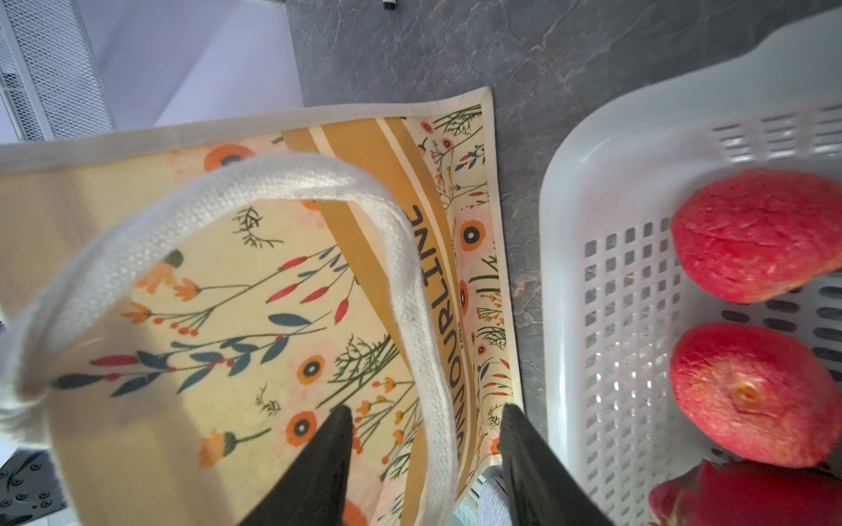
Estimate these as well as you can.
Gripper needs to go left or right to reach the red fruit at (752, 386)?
Right, as far as I can tell.

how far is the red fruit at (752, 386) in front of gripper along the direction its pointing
The red fruit at (752, 386): 2.6 cm.

